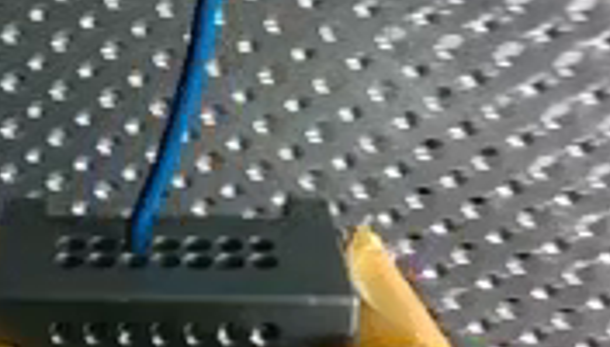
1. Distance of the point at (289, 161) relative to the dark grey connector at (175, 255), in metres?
0.281
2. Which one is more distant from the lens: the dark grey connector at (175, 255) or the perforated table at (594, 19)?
perforated table
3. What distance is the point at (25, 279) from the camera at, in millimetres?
115
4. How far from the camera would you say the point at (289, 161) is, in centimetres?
40.1
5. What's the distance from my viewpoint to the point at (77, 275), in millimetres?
116
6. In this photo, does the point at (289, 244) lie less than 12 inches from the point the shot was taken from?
Yes
